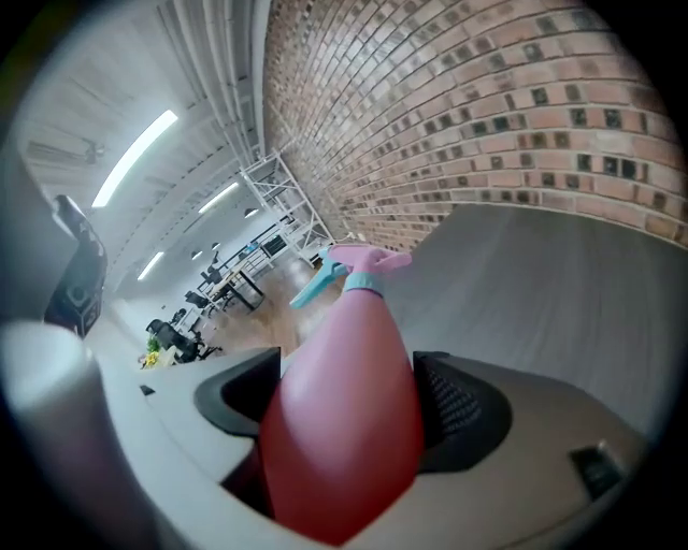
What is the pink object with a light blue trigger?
a spray bottle
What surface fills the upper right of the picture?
It is a brick wall.
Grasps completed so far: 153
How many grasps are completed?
153 grasps
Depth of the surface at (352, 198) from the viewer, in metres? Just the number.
1.37
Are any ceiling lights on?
Yes, several ceiling lights are on.
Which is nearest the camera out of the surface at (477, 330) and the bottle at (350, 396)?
bottle at (350, 396)
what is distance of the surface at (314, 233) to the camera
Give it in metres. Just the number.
3.16
